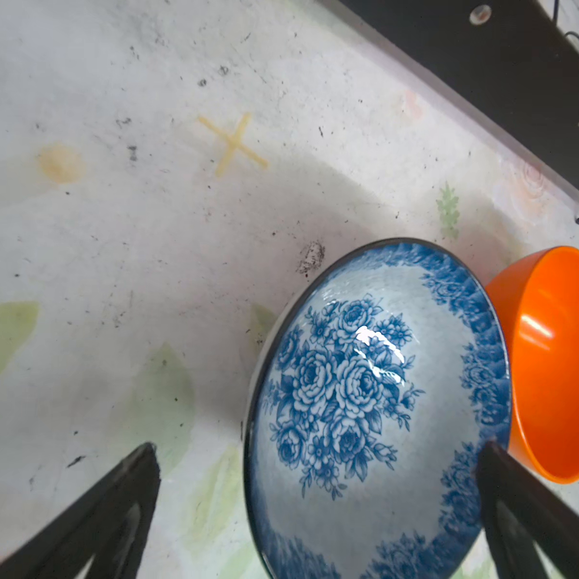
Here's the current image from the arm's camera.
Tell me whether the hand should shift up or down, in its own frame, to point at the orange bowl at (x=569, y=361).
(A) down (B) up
A
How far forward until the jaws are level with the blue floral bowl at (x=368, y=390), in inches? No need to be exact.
2 inches
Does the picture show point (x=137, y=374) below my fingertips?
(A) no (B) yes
A
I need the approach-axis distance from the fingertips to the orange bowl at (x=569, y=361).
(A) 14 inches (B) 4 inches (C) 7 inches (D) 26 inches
B
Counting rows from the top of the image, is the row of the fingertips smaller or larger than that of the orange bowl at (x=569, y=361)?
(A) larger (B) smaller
A
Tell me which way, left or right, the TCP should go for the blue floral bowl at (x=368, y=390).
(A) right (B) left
A
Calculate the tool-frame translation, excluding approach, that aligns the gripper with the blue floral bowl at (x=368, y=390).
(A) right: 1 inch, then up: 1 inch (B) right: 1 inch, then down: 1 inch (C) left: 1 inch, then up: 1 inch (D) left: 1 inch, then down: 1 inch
B
